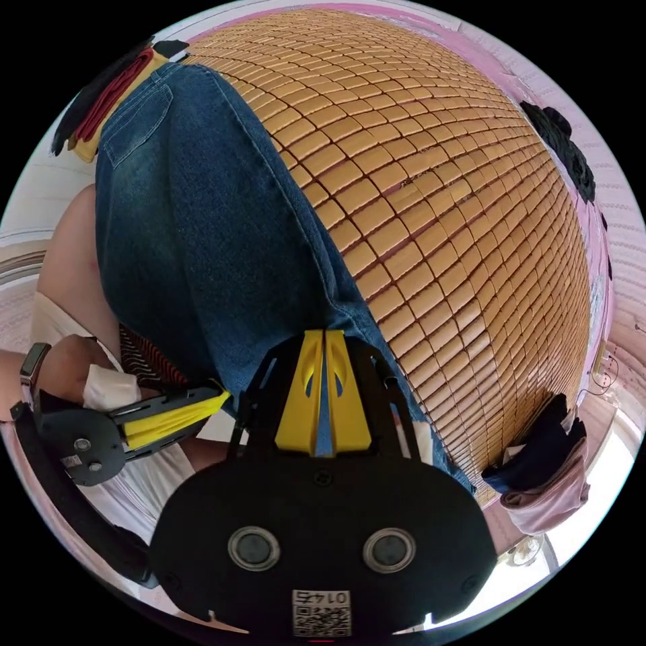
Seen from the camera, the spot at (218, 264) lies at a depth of 15.4 cm.
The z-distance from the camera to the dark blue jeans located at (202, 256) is 15.0 cm.
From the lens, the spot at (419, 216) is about 17.3 cm away.
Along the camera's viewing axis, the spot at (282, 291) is 16.4 cm out.
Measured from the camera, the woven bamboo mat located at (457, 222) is 17.9 cm away.
